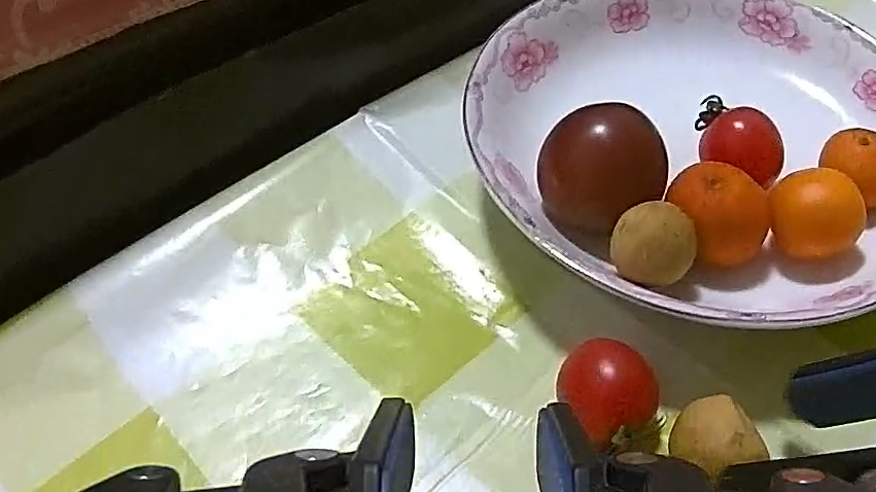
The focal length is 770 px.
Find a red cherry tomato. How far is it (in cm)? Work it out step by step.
Location: (609, 383)
Edge pixels: (577, 346), (638, 427)
Apparent span = sqrt((638 - 577)^2 + (427 - 346)^2) = 101 px
Actual span ≈ 2.8 cm
Depth = focal length * actual span / apparent span = 770 * 2.8 / 101 = 21.3 cm
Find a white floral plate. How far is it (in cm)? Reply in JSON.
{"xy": [650, 39], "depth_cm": 31.9}
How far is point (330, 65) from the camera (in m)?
0.288
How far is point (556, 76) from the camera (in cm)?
30.2
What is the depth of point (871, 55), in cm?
28.5
